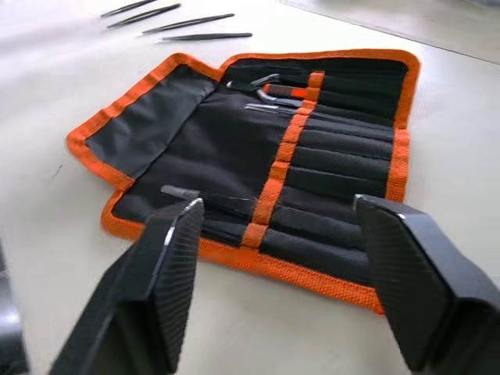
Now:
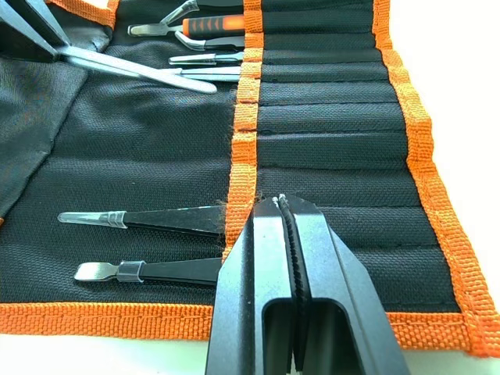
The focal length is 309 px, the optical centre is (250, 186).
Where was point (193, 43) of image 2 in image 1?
[267, 98]
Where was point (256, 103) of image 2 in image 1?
[295, 143]
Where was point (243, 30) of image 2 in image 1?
[303, 98]
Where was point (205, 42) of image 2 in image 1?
[275, 99]
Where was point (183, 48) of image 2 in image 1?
[261, 103]
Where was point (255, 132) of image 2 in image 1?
[288, 163]
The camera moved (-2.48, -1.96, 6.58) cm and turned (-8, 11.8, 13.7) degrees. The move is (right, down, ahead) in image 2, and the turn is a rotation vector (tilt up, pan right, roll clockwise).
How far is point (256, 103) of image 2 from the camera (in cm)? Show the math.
In image 1: (295, 143)
Lens distortion: small
With the camera's turn undone = (295, 143) rotated by (8, -11.8, -13.7) degrees = (215, 96)
Parallax in x = 215 − 256 = -41 px
Pixels from centre = 215 − 250 = -35 px
Depth = (focal length × move right − pixels from centre × move ahead) / parallax = (309 × (-2.48) − (-35) × 6.58) / (-41) = (-766.32 − (-230.3)) / (-41) = -536.02 / (-41) = 13.1 cm
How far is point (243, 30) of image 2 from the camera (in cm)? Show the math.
In image 1: (303, 98)
Lens distortion: small
With the camera's turn undone = (303, 98) rotated by (8, -11.8, -13.7) degrees = (212, 47)
Parallax in x = 212 − 243 = -31 px
Pixels from centre = 212 − 250 = -38 px
Depth = (focal length × move right − pixels from centre × move ahead) / parallax = (309 × (-2.48) − (-38) × 6.58) / (-31) = (-766.32 − (-250.04)) / (-31) = -516.28 / (-31) = 16.7 cm
